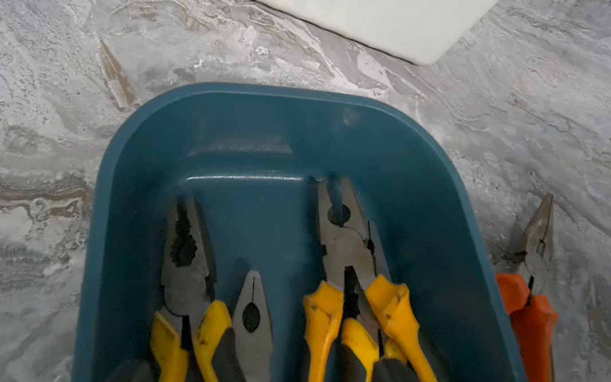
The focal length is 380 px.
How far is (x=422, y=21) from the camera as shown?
270mm

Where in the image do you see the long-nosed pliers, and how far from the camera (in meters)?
[531,319], 0.211 meters

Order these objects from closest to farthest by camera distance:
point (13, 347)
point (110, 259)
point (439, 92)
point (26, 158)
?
point (110, 259) < point (13, 347) < point (26, 158) < point (439, 92)

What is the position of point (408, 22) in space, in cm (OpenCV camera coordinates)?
(7.1, -11.1, 27.3)

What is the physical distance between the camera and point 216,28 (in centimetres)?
26.2

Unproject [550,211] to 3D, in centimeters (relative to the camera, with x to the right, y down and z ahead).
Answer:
(17.2, 1.3, 29.7)

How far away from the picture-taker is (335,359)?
7.96 inches

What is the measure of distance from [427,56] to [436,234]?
0.504 feet

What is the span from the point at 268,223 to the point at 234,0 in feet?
0.54

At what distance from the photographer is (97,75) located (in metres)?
0.22

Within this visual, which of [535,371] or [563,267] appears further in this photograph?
[563,267]

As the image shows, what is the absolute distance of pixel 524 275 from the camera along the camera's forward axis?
26.7 cm

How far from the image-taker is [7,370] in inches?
6.03

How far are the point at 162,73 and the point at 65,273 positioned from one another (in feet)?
0.41

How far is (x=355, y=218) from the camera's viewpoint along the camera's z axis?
217mm

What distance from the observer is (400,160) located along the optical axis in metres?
0.21

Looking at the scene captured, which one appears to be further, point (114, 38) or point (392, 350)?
point (114, 38)

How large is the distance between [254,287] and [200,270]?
30 millimetres
